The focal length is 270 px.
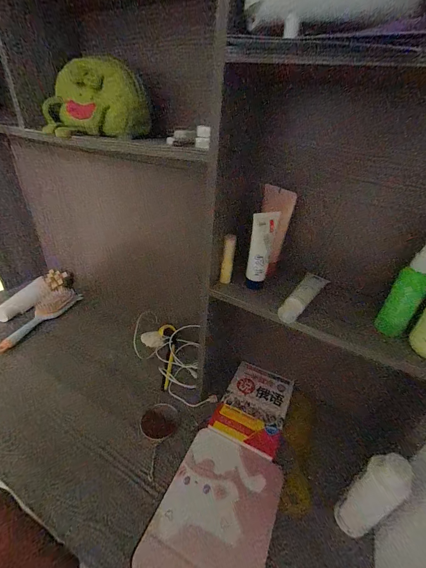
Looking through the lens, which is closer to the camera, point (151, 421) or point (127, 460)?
point (127, 460)

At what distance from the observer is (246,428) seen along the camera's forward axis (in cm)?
47.2

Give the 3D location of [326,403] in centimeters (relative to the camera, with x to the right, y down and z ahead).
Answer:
(21.5, 22.5, 49.8)

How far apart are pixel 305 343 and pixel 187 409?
293 millimetres

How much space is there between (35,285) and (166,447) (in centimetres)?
57.7

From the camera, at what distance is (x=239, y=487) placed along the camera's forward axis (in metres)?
0.40

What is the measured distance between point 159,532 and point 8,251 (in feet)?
2.63

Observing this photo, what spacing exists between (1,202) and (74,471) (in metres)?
0.69

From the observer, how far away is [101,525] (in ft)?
1.21

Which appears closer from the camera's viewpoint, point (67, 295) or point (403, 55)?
point (403, 55)

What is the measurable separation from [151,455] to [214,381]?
0.17 meters

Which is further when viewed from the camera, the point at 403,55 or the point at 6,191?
the point at 6,191

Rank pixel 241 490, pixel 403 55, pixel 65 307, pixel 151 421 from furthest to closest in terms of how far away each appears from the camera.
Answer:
pixel 65 307 → pixel 151 421 → pixel 241 490 → pixel 403 55

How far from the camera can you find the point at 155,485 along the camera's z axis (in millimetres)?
405

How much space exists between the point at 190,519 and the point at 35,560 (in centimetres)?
19.2

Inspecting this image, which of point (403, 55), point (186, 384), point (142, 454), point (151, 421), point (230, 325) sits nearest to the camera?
point (403, 55)

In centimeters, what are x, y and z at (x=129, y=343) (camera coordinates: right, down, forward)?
(-20.1, 14.3, 64.7)

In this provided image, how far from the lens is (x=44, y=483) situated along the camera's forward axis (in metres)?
0.41

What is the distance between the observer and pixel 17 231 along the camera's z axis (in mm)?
785

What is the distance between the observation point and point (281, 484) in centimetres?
40.7

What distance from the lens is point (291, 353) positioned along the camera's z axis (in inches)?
23.47

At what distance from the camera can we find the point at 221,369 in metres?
0.58

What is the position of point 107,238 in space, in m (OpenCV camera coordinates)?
(-0.333, -0.144, 0.851)
